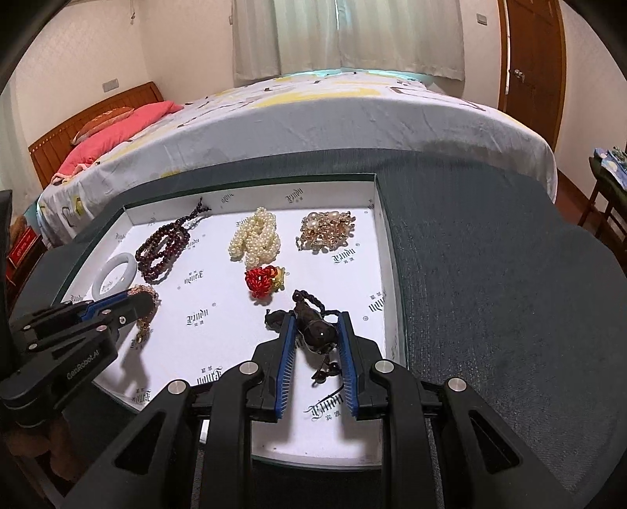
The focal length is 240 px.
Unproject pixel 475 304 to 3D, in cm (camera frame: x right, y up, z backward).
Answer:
(11.1, -2.9, -14.0)

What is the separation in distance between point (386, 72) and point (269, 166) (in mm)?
1509

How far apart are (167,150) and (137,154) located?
119 mm

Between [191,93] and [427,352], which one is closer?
[427,352]

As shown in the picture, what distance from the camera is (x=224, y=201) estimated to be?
0.760 feet

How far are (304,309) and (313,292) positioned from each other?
0.03 metres

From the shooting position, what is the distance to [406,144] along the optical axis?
13.53 inches

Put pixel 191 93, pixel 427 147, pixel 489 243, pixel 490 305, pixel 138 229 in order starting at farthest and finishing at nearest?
pixel 191 93 → pixel 427 147 → pixel 138 229 → pixel 489 243 → pixel 490 305

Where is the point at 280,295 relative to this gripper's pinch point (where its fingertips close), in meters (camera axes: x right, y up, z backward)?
(-0.026, 0.014, -0.033)

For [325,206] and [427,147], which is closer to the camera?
[325,206]

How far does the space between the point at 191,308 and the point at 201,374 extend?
5.5 cm

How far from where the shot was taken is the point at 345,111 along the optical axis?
0.33 meters

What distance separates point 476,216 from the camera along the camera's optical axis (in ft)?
0.70

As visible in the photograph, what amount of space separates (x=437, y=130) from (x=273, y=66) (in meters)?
1.60

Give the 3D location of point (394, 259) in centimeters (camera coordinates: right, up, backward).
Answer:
(4.5, 0.2, -13.3)

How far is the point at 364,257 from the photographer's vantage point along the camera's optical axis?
17.7 centimetres

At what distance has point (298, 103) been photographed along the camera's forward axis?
13.48 inches

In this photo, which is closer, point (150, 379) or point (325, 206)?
point (150, 379)

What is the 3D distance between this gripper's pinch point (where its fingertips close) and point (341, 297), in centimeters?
3.3

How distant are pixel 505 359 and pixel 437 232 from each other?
0.414 feet

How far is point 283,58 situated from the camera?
1.20 m

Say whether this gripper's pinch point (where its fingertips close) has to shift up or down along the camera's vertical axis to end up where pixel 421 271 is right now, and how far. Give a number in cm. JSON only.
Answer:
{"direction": "up", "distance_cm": 3.0}

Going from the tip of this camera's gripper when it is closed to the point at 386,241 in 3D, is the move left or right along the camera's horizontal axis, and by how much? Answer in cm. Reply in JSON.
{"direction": "right", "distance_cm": 4.6}

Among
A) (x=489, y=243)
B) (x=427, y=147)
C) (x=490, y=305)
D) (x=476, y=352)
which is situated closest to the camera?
(x=476, y=352)

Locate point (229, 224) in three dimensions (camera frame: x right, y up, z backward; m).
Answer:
(-0.087, 0.038, -0.227)

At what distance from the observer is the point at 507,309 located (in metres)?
0.13

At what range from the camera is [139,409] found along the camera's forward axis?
10.5 cm
